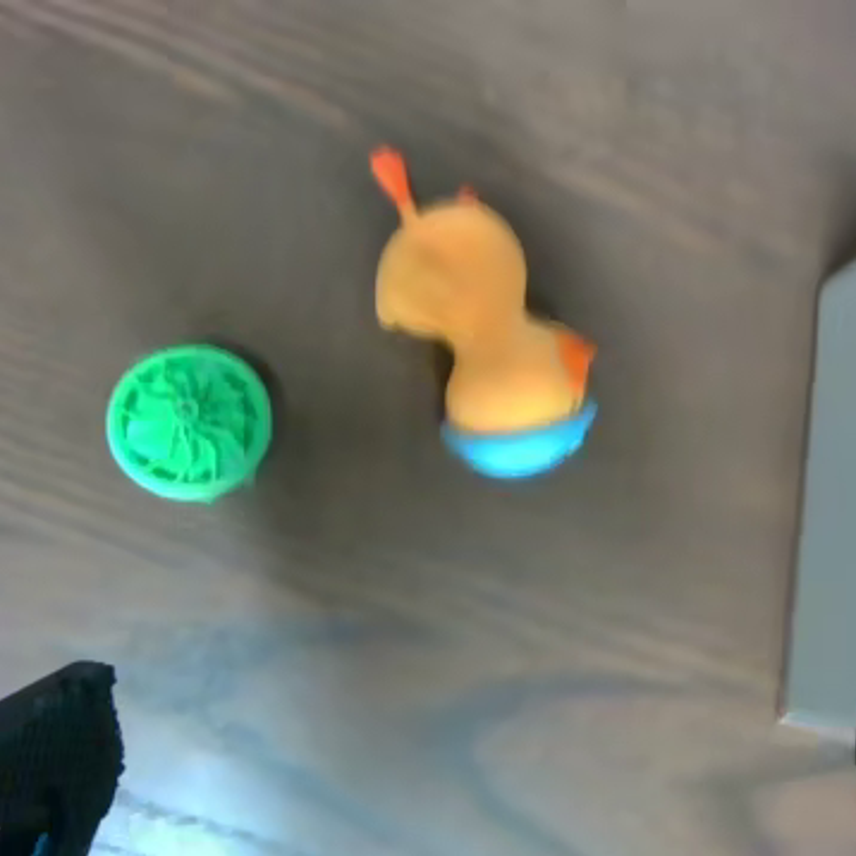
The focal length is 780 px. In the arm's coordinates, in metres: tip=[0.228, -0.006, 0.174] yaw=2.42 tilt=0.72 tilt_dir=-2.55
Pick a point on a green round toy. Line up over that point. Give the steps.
Green round toy: pixel (190, 407)
Going straight down, the gripper lands at: (359, 649)
Offset right in the picture ≈ -0.060 m
Offset up in the picture ≈ 0.077 m
Picture right, in the arm's axes = (cos(yaw), sin(yaw)) = (cos(2.42), sin(2.42)) = (-0.751, 0.661)
Picture up, in the arm's axes = (-sin(yaw), cos(yaw)) = (-0.661, -0.751)
Move = offset right * picture right + offset up * picture up = -0.060 * (-0.751, 0.661) + 0.077 * (-0.661, -0.751) = (-0.006, -0.097) m
Goal = tip + move = (0.228, -0.006) + (-0.006, -0.097) = (0.222, -0.103) m
Length of the move = sqrt((-0.006)^2 + (-0.097)^2) = 0.097 m
Lined up already (within 0.02 m)? 0.097 >= 0.02, so no
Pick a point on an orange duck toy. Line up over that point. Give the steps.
Orange duck toy: pixel (455, 261)
Going straight down, the gripper lands at: (359, 649)
Offset right in the picture ≈ 0.023 m
Offset up in the picture ≈ 0.127 m
Picture right, in the arm's axes = (cos(yaw), sin(yaw)) = (cos(2.42), sin(2.42)) = (-0.751, 0.661)
Picture up, in the arm's axes = (-sin(yaw), cos(yaw)) = (-0.661, -0.751)
Move = offset right * picture right + offset up * picture up = 0.023 * (-0.751, 0.661) + 0.127 * (-0.661, -0.751) = (-0.101, -0.080) m
Goal = tip + move = (0.228, -0.006) + (-0.101, -0.080) = (0.127, -0.086) m
Length of the move = sqrt((-0.101)^2 + (-0.080)^2) = 0.129 m
Lined up already (within 0.02 m)? 0.129 >= 0.02, so no
